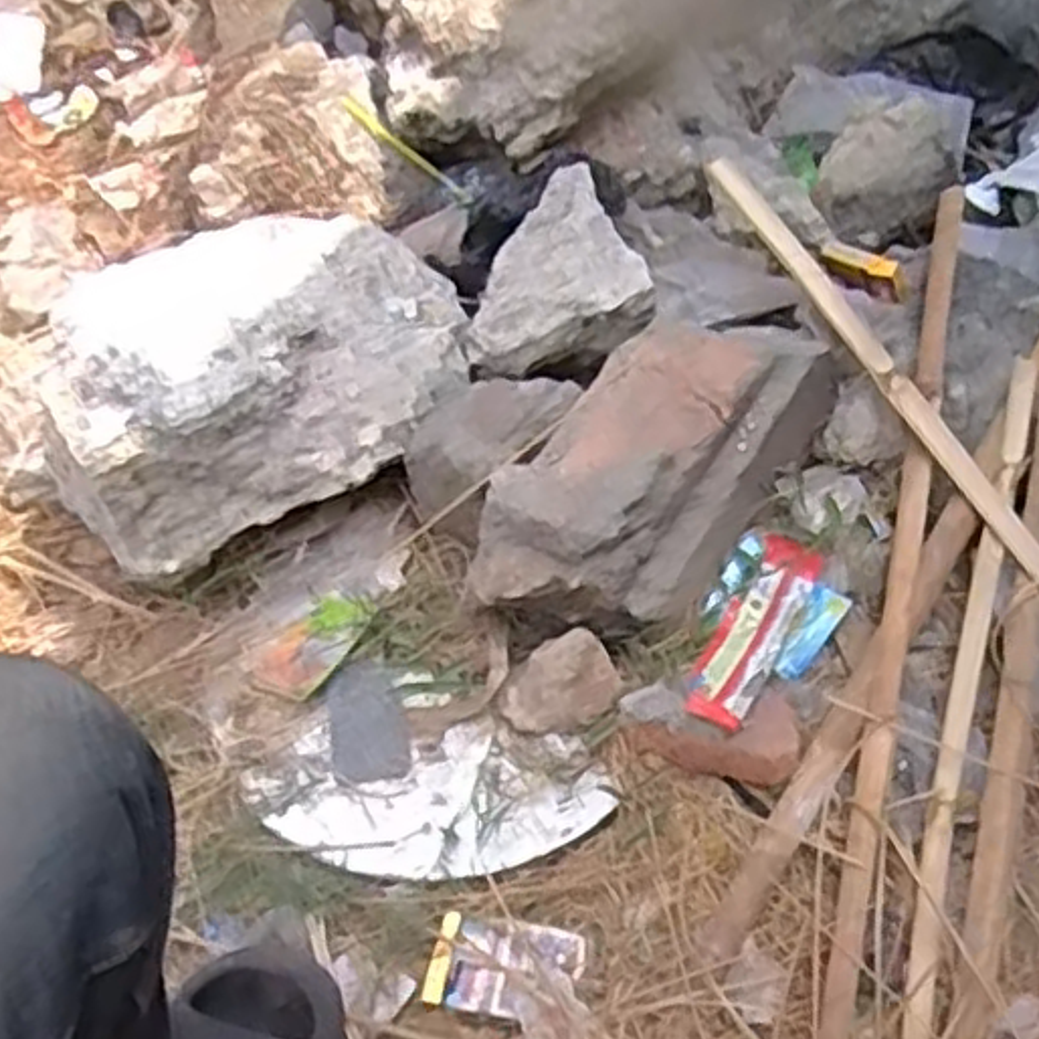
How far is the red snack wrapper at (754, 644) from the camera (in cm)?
95.6
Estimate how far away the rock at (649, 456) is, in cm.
95.3
